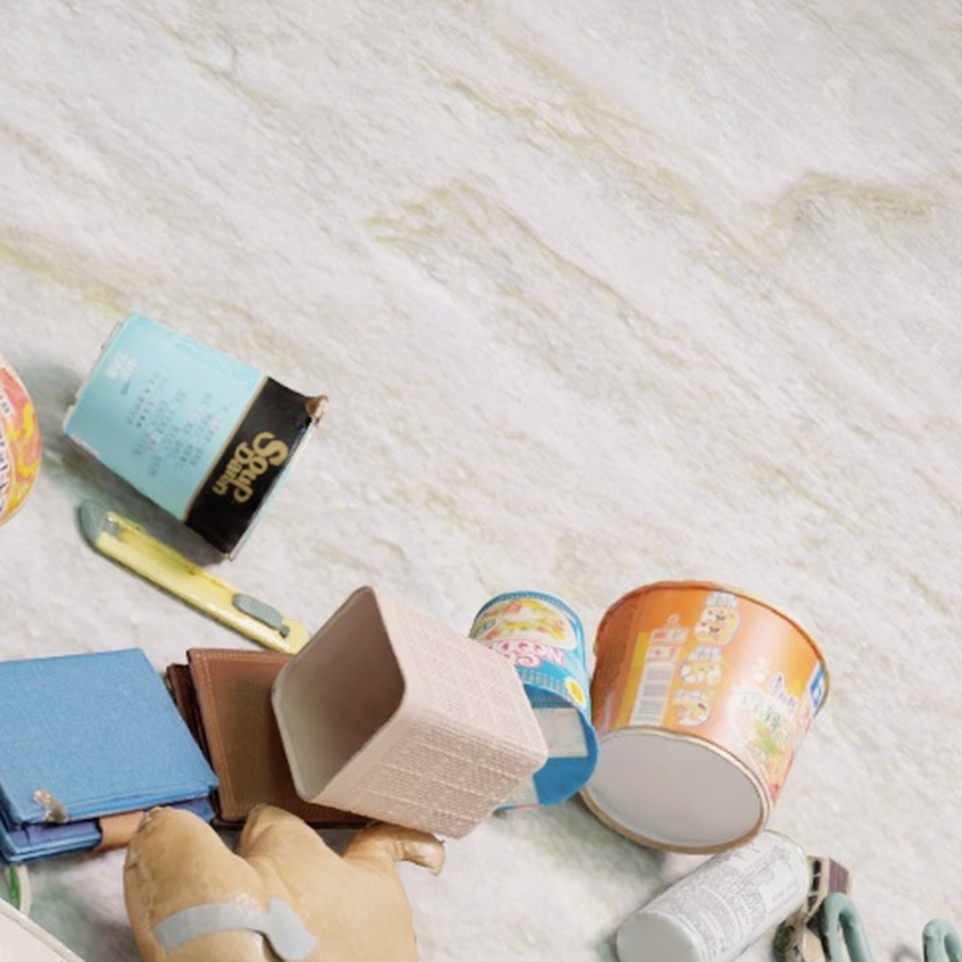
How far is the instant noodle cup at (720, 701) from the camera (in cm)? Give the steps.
Opposite edges: (705, 582), (705, 854)
True span ≈ 16.6 cm
Apparent span = 854 - 582 = 272 px
Focal length ≈ 1820 px
Depth = focal length · true span / apparent span = 1820 · 16.6 / 272 = 111.1 cm
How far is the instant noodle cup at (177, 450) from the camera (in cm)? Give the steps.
Opposite edges: (91, 368), (280, 482)
True span ≈ 12.3 cm
Apparent span = √((280 - 91)² + (482 - 368)²) = 221 px
Depth = focal length · true span / apparent span = 1820 · 12.3 / 221 = 101.3 cm
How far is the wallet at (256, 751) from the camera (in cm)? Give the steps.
Opposite edges: (233, 649), (320, 829)
True span ≈ 10.8 cm
Apparent span = √((320 - 233)² + (829 - 649)²) = 200 px
Depth = focal length · true span / apparent span = 1820 · 10.8 / 200 = 98.3 cm
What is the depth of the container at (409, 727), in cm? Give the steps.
Opposite edges: (285, 663), (510, 794)
True span ≈ 13.7 cm
Apparent span = √((510 - 285)² + (794 - 663)²) = 260 px
Depth = focal length · true span / apparent span = 1820 · 13.7 / 260 = 95.9 cm
